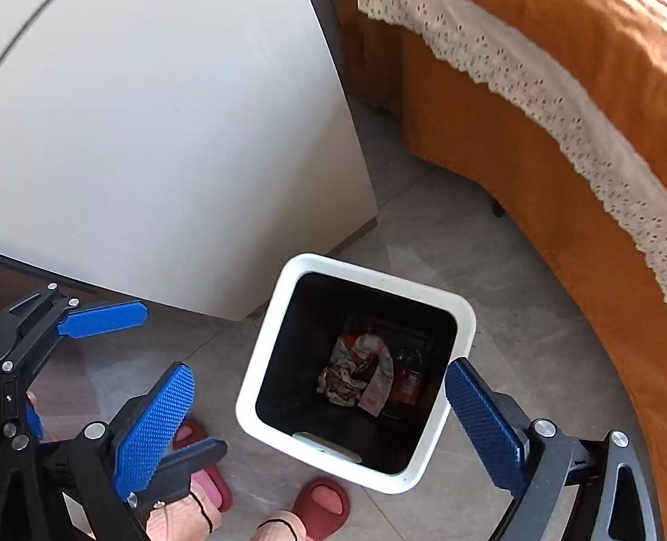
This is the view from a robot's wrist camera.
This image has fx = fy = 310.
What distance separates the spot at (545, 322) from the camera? 19.7 in from the camera.
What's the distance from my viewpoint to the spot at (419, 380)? Approximately 18.9 in.
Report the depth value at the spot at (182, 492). 3.5 in.
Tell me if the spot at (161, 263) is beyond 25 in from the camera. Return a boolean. False
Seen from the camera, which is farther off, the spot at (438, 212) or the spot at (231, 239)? The spot at (438, 212).
